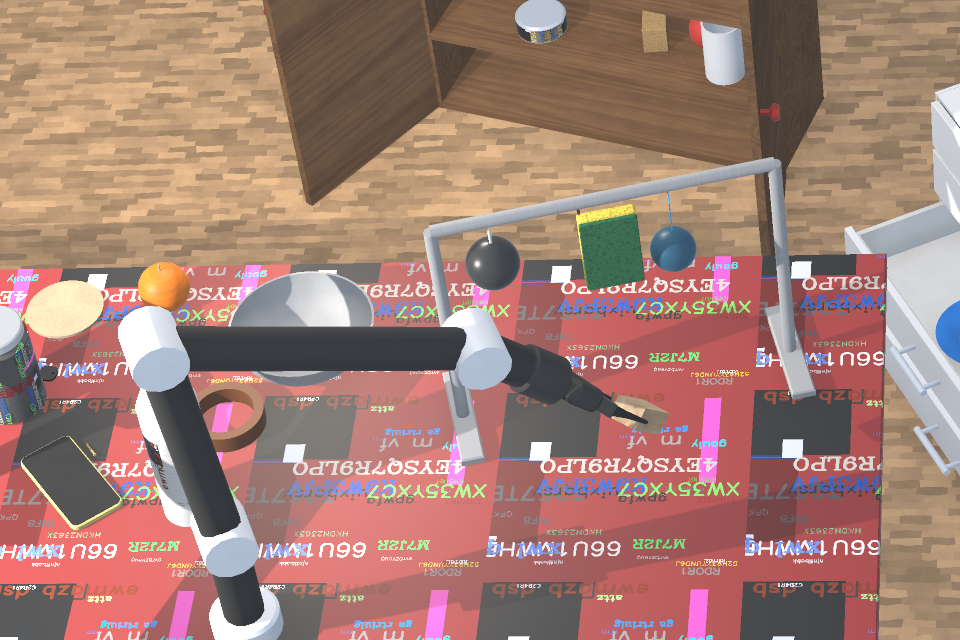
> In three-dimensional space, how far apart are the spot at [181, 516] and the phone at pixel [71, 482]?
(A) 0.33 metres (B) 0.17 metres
B
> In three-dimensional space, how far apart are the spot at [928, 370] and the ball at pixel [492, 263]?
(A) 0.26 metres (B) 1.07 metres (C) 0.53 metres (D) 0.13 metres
B
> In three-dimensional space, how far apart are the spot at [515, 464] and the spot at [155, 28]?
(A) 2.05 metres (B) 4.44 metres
A
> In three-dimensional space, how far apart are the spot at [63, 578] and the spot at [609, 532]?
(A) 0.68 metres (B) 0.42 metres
A
